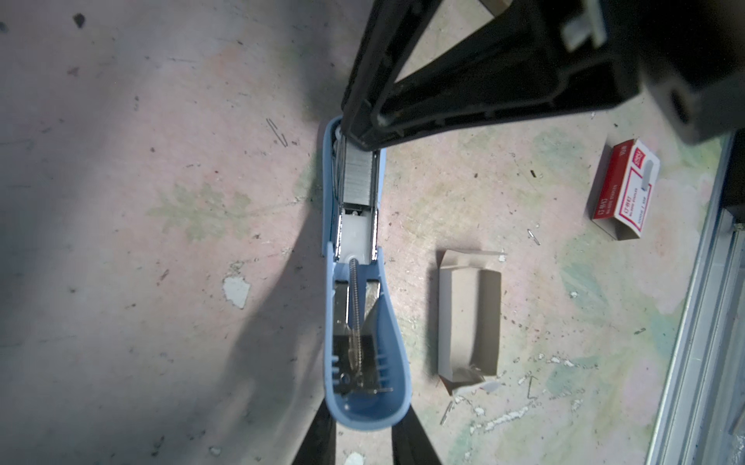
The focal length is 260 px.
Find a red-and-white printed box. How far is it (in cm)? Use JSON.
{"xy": [627, 191], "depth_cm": 16.2}
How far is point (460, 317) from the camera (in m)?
0.139
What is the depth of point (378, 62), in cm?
6.8
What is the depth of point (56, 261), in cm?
8.9
